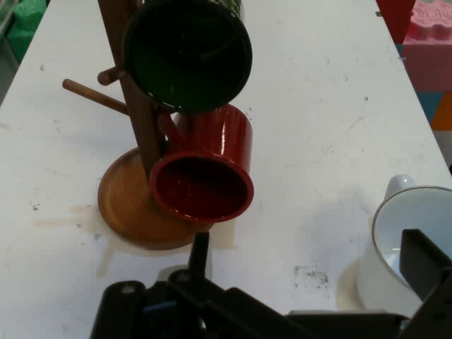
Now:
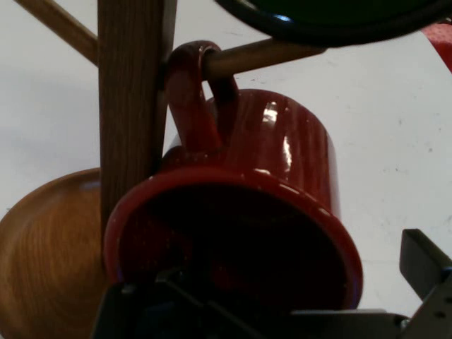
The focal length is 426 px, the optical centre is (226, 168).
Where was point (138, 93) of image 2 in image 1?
[147, 124]
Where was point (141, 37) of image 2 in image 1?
[142, 106]
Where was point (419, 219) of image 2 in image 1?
[330, 132]
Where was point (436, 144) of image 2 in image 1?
[351, 74]
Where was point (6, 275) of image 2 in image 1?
[110, 210]
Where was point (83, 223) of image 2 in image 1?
[138, 178]
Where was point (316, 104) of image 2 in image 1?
[268, 63]
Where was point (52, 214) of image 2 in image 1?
[121, 177]
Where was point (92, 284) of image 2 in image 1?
[150, 206]
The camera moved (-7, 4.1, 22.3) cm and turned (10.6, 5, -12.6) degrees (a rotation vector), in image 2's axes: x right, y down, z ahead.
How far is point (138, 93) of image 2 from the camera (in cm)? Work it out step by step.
In image 1: (147, 124)
Lens distortion: small
With the camera's turn undone = (147, 124) rotated by (-10.6, -5, 12.6) degrees = (112, 182)
Shift in y = 182 - 93 = 89 px
Pixels from centre = 182 - 168 = 14 px
Depth = (focal length × move down - pixels from centre × move ahead) / shift = (426 × 4.1 - 14 × 22.3) / 89 = (1746.6 - 312.2) / 89 = 1434.4 / 89 = 16.1 cm
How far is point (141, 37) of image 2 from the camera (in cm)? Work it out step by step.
In image 1: (142, 106)
Lens distortion: small
With the camera's turn undone = (142, 106) rotated by (-10.6, -5, 12.6) degrees = (111, 163)
Shift in y = 163 - 37 = 126 px
Pixels from centre = 163 - 168 = -5 px
Depth = (focal length × move down - pixels from centre × move ahead) / shift = (426 × 4.1 - (-5) × 22.3) / 126 = (1746.6 - (-111.5)) / 126 = 1858.1 / 126 = 14.7 cm
